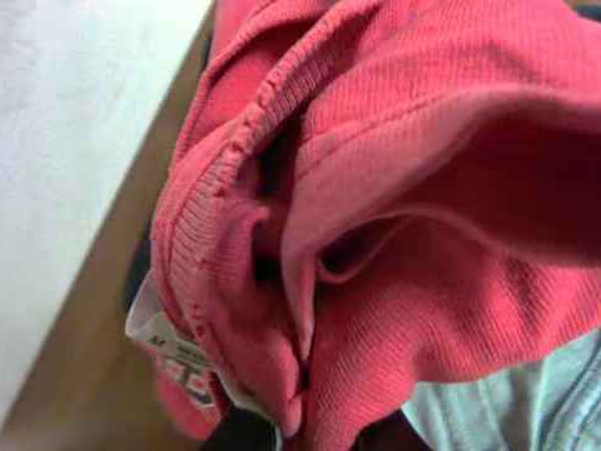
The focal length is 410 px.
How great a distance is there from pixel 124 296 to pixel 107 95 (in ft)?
0.498

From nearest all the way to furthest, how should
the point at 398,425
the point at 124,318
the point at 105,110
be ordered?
the point at 398,425 < the point at 105,110 < the point at 124,318

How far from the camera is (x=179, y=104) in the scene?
0.333 m

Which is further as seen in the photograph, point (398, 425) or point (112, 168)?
point (112, 168)

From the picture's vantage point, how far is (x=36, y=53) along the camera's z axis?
0.831 feet

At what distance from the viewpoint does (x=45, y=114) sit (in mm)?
274

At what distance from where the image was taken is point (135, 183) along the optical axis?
343 millimetres

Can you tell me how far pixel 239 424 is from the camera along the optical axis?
2.45 inches

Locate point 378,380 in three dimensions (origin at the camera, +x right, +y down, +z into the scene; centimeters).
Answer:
(1.4, 2.8, 7.2)

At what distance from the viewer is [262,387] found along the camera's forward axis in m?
0.072

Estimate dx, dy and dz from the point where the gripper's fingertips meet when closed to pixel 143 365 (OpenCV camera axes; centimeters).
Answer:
(-12.4, 7.4, 22.2)

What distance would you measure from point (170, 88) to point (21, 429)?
32.6cm

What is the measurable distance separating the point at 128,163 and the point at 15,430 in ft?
0.853

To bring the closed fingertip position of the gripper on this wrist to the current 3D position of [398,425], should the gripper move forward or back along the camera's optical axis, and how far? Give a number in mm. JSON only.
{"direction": "back", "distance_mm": 35}

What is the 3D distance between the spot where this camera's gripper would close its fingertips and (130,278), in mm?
263

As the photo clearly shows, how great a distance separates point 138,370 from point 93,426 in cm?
6.6

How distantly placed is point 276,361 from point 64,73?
0.276 meters

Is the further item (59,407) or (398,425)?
(59,407)

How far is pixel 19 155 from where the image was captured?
0.895 feet

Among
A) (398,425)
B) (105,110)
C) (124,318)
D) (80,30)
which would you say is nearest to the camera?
(398,425)

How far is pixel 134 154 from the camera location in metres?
0.342

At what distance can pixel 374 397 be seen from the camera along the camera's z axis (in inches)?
2.68

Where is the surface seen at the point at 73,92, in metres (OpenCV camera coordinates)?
(-0.154, -0.090, 0.280)

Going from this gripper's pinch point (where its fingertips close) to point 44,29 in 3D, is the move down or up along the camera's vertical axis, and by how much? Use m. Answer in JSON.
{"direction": "up", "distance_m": 0.152}

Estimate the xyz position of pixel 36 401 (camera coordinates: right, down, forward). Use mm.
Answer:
(-230, 154, 362)

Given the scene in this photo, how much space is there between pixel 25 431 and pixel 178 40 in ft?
1.181

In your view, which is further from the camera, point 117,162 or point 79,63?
point 117,162
